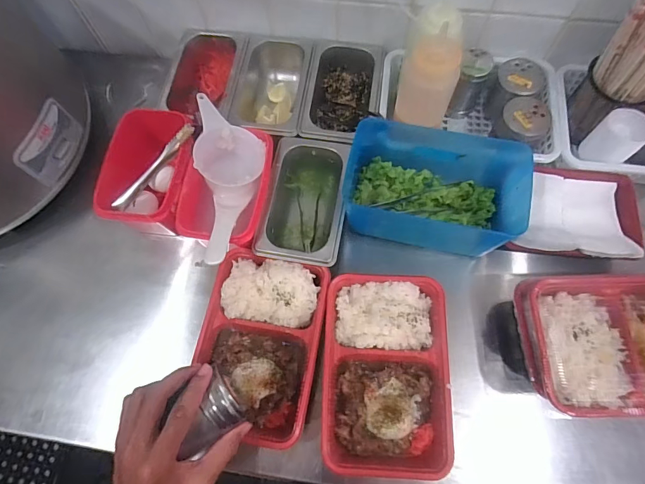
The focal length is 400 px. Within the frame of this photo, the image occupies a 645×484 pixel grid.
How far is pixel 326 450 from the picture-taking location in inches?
16.86

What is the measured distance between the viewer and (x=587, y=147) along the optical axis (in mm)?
546

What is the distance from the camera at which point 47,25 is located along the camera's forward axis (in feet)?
2.173

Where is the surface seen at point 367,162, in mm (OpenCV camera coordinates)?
(64, -113, 566)

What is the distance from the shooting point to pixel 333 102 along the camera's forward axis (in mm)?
633

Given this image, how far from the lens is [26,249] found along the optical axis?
22.33 inches

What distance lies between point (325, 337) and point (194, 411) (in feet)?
0.554

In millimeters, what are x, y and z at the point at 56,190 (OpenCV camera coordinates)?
(-377, -73, 566)

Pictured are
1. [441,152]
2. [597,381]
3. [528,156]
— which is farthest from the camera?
[441,152]

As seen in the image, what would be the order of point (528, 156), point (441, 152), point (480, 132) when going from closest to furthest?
point (528, 156) → point (441, 152) → point (480, 132)

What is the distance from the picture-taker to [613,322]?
0.429 m

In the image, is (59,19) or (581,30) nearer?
(581,30)

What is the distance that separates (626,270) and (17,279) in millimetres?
916

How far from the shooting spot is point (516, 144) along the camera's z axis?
48.0 centimetres

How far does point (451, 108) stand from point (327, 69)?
20.4cm

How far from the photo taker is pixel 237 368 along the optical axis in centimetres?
48.2

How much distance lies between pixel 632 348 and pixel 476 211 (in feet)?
0.762

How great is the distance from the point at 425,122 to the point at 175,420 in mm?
432

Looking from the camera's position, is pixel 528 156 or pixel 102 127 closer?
pixel 528 156

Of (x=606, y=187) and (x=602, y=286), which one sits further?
(x=606, y=187)

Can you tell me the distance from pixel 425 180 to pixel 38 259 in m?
0.557

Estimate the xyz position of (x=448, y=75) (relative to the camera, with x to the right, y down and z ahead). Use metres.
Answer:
(0.145, -0.192, 0.460)

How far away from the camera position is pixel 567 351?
41.4cm
